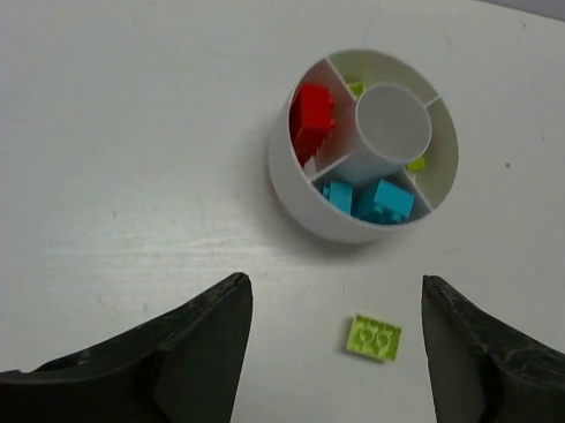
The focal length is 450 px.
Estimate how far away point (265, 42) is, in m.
0.434
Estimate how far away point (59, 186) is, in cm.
34.3
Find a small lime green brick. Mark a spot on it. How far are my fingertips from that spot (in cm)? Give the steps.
Where the fingertips would meet: pixel (334, 284), depth ≈ 14.9 cm
Small lime green brick: pixel (374, 338), depth ≈ 39.8 cm
Forward = object depth - fingertip depth = 39.8 - 14.9 = 24.9 cm
Right of the fingertips ≈ 2.6 cm
Down from the fingertips ≈ 7.5 cm
Distance = √(forward² + right² + down²) = √(24.9² + 2.6² + 7.5²) = 26.1 cm
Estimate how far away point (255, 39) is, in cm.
43.0
